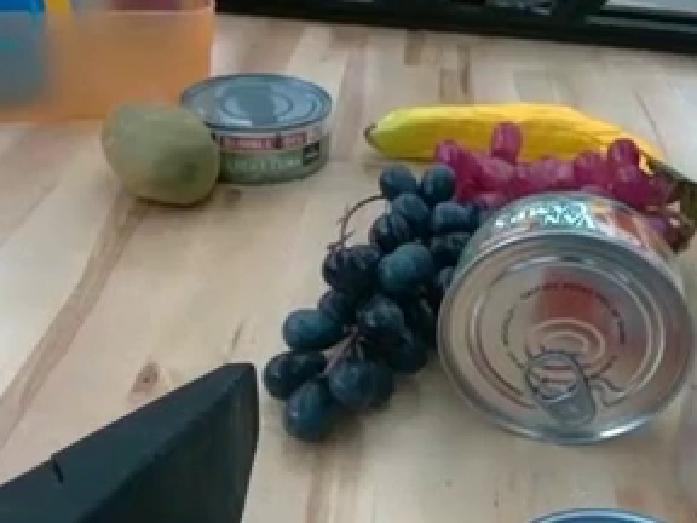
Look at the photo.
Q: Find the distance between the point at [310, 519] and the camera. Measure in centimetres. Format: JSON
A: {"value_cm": 25}
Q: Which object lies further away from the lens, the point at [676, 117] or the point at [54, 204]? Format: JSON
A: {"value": "point at [676, 117]"}
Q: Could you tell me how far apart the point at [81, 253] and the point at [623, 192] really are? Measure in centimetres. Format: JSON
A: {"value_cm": 25}
